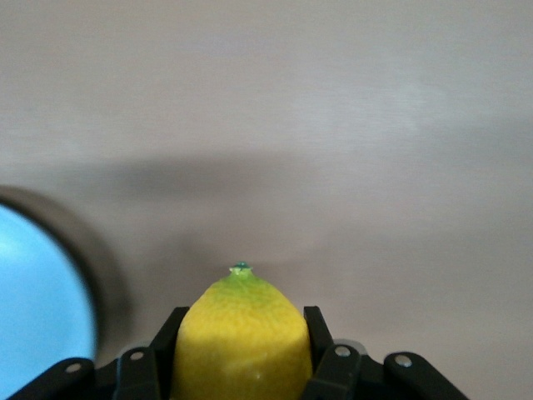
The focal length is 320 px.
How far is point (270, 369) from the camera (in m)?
0.104
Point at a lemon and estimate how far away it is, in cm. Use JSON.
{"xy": [243, 347], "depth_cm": 10.5}
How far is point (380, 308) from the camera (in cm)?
24.9
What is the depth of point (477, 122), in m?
0.225
